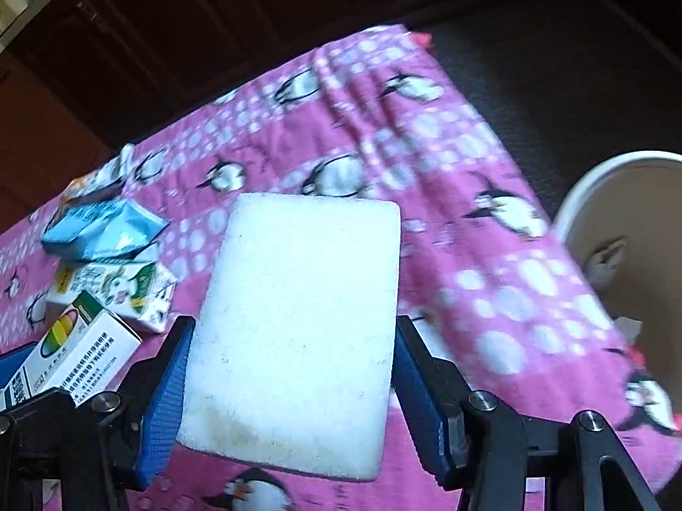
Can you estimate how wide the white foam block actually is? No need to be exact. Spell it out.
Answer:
two inches
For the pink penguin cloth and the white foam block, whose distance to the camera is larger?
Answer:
the pink penguin cloth
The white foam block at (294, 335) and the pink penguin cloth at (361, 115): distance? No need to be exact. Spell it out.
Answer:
ten inches
